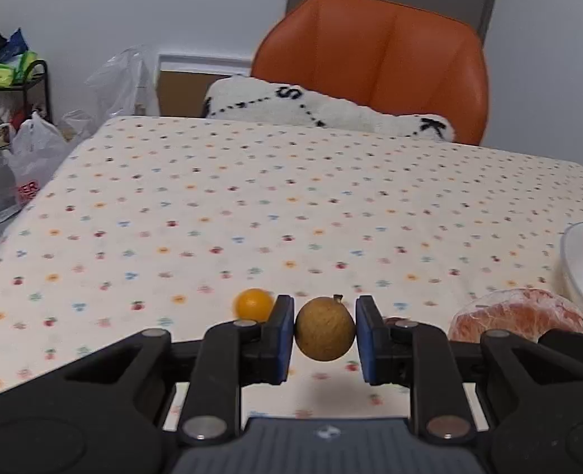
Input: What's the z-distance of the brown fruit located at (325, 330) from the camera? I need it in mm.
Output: Estimated at 136mm.
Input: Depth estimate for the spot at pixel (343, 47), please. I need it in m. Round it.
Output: Somewhere near 0.79m.
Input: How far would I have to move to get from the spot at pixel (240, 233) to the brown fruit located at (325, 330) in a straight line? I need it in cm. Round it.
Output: Estimated: 19cm.
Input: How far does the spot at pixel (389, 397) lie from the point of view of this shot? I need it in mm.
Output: Its depth is about 211mm.
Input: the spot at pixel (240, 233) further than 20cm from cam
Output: Yes
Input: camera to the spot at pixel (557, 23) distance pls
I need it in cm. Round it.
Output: Roughly 110cm.
